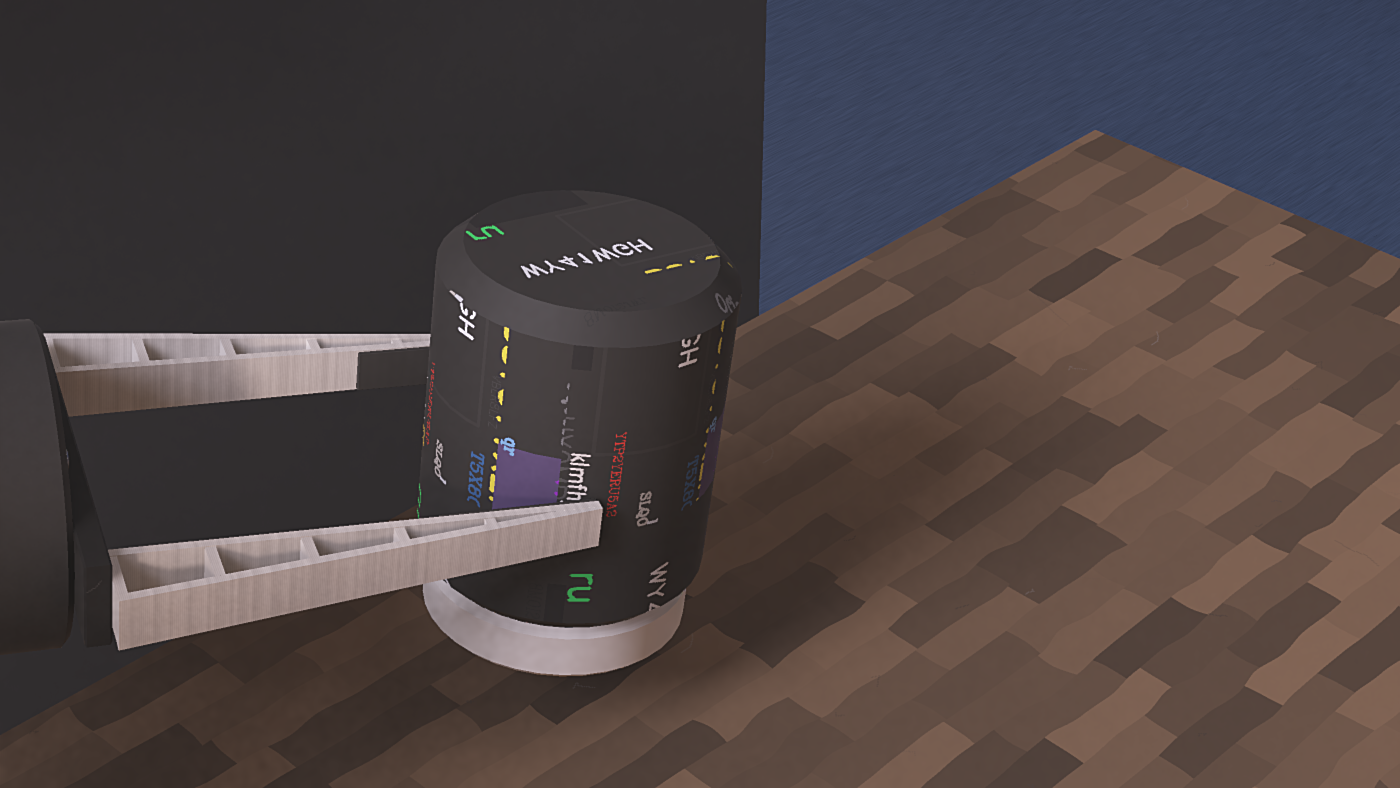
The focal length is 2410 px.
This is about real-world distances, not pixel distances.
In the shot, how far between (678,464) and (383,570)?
78 mm

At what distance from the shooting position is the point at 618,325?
54.8 cm

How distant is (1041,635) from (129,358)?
255 mm

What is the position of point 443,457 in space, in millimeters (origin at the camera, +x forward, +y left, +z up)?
(580, 62, -15)

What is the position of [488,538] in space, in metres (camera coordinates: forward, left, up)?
(0.550, 0.048, -0.033)

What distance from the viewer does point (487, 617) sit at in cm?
59.4

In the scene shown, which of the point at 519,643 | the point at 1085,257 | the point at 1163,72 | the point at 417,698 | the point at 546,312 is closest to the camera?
the point at 546,312

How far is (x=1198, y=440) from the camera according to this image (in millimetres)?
738

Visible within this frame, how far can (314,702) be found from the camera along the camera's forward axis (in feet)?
2.091

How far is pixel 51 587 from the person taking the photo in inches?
20.61

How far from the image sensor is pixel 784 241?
2.154m

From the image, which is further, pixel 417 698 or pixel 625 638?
pixel 417 698

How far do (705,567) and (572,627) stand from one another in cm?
9.9

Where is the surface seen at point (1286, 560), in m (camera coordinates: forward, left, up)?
(0.690, -0.168, -0.048)

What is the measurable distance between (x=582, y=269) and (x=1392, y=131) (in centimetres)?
191.4

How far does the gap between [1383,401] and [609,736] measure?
0.932 feet

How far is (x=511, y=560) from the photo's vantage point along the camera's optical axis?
557mm

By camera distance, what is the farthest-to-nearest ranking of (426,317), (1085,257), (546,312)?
1. (426,317)
2. (1085,257)
3. (546,312)

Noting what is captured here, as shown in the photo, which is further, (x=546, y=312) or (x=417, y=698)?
(x=417, y=698)

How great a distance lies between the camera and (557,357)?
548 mm

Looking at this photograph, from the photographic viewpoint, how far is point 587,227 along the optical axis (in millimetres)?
583

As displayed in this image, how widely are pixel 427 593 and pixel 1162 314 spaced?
0.980 feet

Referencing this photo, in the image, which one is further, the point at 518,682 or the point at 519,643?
the point at 518,682
